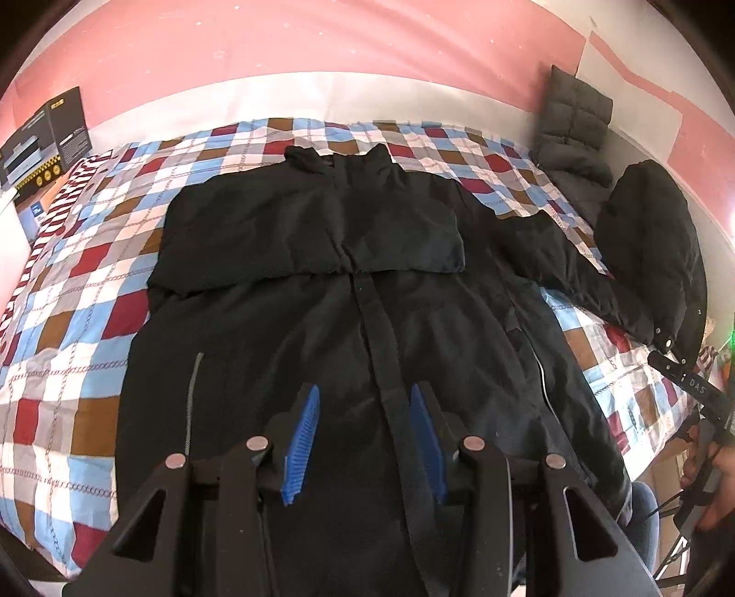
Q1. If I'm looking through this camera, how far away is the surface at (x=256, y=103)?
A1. 575 millimetres.

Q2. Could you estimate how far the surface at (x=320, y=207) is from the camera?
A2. The depth is 325 millimetres.

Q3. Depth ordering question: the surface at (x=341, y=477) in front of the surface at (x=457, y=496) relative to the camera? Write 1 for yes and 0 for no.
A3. 0

